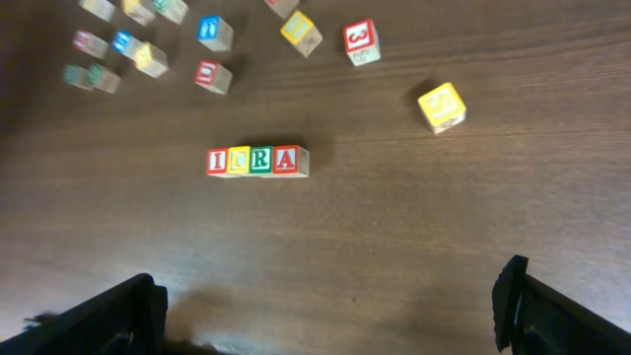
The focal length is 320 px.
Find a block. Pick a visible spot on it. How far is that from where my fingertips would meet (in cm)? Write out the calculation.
Where the fingertips would meet: pixel (312, 294), depth ≈ 9.5 cm
Block: pixel (444, 108), depth ≈ 28.4 cm
Ahead = object depth − fingertip depth = 28.4 − 9.5 = 18.9 cm
Right of the fingertips ≈ 11.7 cm
Down from the fingertips ≈ -9.5 cm
Straight-line distance = √(ahead² + right² + down²) = √(18.9² + 11.7² + (-9.5)²) = 24.2 cm
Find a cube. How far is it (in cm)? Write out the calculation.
Position in the image: (362, 50)
Opposite edges: (356, 24), (367, 62)
Span in pixels = √((367 − 356)² + (62 − 24)²) = 40 px
Actual span ≈ 4.0 cm
Distance from the camera = focal length × actual span / span in pixels = 320 × 4.0 / 40 = 32.0 cm
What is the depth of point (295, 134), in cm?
37.6
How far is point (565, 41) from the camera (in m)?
0.281
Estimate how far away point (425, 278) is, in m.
0.300
